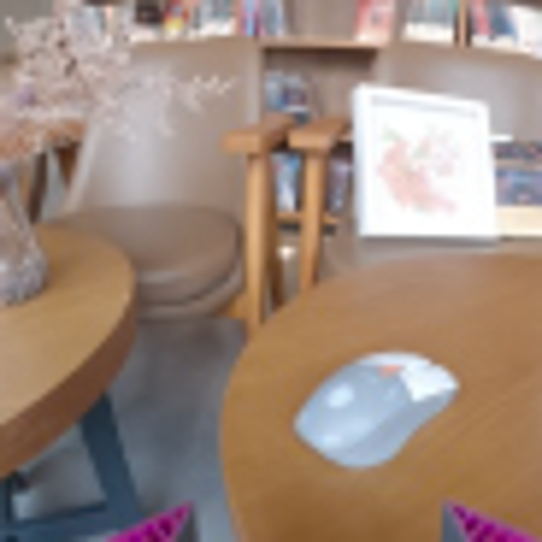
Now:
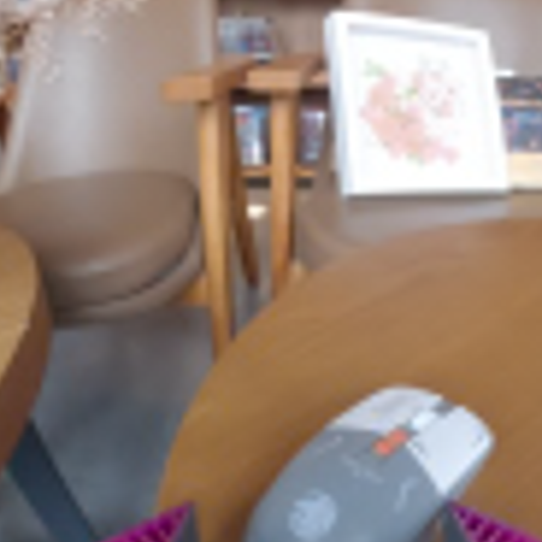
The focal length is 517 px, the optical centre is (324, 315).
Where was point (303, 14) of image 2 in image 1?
[337, 73]
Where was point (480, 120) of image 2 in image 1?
[476, 178]
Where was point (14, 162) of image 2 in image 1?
[80, 188]
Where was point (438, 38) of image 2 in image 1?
[444, 109]
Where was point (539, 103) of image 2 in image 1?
[530, 164]
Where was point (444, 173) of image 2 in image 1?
[443, 222]
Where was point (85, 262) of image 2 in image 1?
[152, 272]
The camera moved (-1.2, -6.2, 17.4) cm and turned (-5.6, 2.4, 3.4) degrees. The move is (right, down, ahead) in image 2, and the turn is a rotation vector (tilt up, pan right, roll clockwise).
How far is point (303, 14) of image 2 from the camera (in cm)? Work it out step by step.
Same point in image 1: (337, 73)
Lens distortion: too large to triangulate
Estimated depth ≈ 174.2 cm
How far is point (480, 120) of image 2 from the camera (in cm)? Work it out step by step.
Same point in image 1: (476, 178)
Lens distortion: too large to triangulate
Estimated depth ≈ 77.3 cm
